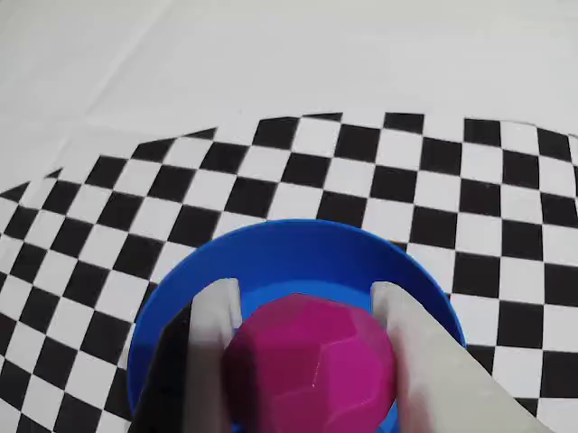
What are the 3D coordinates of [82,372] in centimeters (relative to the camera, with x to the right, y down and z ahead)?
(-10.0, 6.6, 17.1)

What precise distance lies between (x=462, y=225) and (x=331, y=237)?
6.9 cm

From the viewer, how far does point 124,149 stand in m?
0.242

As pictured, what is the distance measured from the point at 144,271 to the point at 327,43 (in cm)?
17.1

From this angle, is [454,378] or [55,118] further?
[55,118]

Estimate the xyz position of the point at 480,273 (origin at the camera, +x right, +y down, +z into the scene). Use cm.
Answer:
(6.3, 2.5, 19.2)

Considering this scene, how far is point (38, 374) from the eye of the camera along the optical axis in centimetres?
16.9

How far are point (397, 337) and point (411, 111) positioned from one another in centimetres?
17.5

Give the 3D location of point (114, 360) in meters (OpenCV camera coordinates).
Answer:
(-0.085, 0.059, 0.175)

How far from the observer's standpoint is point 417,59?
271mm

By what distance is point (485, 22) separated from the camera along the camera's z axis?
0.295 m

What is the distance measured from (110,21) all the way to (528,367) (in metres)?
0.360

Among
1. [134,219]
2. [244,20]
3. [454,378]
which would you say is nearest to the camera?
[454,378]

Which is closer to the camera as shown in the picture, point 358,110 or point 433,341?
point 433,341

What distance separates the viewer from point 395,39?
0.927ft

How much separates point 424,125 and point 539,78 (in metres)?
0.090

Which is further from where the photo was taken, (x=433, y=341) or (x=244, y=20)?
(x=244, y=20)

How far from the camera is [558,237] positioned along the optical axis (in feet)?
0.652

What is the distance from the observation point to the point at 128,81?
27.6 cm

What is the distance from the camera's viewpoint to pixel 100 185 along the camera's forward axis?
22.8cm

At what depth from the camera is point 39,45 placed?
322 millimetres

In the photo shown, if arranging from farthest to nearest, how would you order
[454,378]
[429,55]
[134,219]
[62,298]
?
[429,55], [134,219], [62,298], [454,378]

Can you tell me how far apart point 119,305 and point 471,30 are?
260mm
